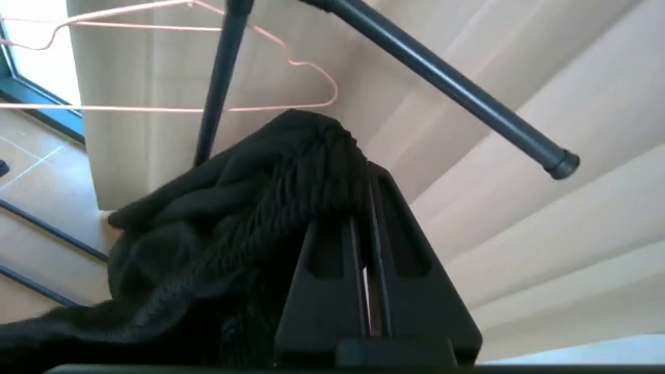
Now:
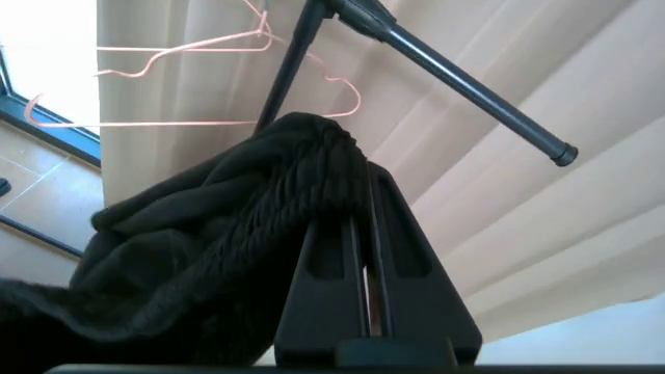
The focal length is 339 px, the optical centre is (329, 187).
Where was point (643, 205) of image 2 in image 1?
out of view
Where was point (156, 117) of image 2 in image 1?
[138, 102]
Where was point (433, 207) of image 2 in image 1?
[428, 212]
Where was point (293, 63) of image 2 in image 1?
[227, 41]
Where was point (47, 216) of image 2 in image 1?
[42, 200]
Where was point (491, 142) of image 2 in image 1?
[492, 145]
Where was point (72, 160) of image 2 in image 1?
[71, 144]
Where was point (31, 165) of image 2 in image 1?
[31, 148]
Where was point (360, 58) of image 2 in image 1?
[341, 42]
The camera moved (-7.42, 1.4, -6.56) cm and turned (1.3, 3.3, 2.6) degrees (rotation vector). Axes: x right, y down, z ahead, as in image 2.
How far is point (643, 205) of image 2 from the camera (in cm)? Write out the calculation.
Match in image 1: out of view, so can't triangulate
Estimated depth ≈ 64.8 cm
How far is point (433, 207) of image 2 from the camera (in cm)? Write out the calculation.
Match in image 1: (428, 212)
Lens distortion: small
Without the rotation = (428, 212) rotated by (-1.3, -3.3, -2.6) degrees = (408, 215)
Parallax in x = 408 − 433 = -25 px
Pixels from centre = 408 − 329 = 79 px
Depth = (focal length × move right − pixels from centre × move ahead) / parallax = (339 × (-7.42) − 79 × (-6.56)) / (-25) = (-2515.38 − (-518.24)) / (-25) = -1997.14 / (-25) = 79.9 cm
